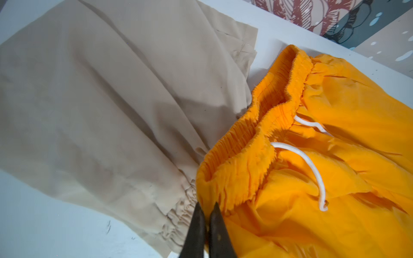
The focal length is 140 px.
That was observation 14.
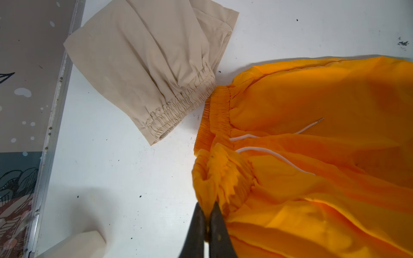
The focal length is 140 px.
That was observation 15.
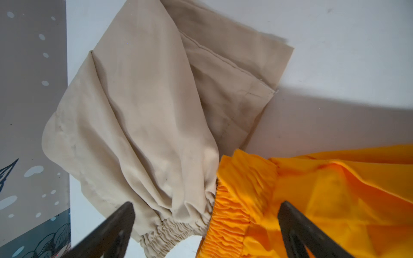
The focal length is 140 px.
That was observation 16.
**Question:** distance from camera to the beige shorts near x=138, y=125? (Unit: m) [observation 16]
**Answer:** The scene depth at the beige shorts near x=138, y=125 is 0.160 m.

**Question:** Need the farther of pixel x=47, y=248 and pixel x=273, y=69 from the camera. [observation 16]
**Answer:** Given pixel x=47, y=248 and pixel x=273, y=69, the farther one from the lens is pixel x=47, y=248.

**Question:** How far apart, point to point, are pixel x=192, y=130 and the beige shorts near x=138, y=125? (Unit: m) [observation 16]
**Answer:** In the real scene, pixel x=192, y=130 and the beige shorts near x=138, y=125 are separated by 0.064 m, point to point.

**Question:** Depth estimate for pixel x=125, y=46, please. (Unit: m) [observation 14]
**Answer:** In camera coordinates, pixel x=125, y=46 has a depth of 0.168 m.

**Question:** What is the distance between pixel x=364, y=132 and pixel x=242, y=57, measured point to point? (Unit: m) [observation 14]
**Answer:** The segment joining pixel x=364, y=132 and pixel x=242, y=57 has a length of 0.225 m.

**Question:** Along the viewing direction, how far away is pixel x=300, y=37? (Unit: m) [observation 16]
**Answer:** Looking through the camera, pixel x=300, y=37 is about 0.169 m away.

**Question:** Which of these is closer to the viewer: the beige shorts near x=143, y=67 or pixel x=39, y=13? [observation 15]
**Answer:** Comparing how far the beige shorts near x=143, y=67 and pixel x=39, y=13 are from the camera, the nearer is the beige shorts near x=143, y=67.

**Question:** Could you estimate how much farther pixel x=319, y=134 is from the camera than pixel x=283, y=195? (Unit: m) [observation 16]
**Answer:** With pixel x=283, y=195 set to zero depth, pixel x=319, y=134 sits at 0.041 m.

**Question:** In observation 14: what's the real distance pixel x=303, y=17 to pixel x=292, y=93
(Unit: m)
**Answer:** The 3D distance between pixel x=303, y=17 and pixel x=292, y=93 comes to 0.196 m.

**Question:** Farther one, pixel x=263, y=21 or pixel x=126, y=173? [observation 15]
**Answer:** Of pixel x=263, y=21 and pixel x=126, y=173, the camera is farther from pixel x=263, y=21.

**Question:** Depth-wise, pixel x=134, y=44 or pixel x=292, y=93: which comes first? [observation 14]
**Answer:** Between pixel x=134, y=44 and pixel x=292, y=93, the one that comes first in depth is pixel x=134, y=44.

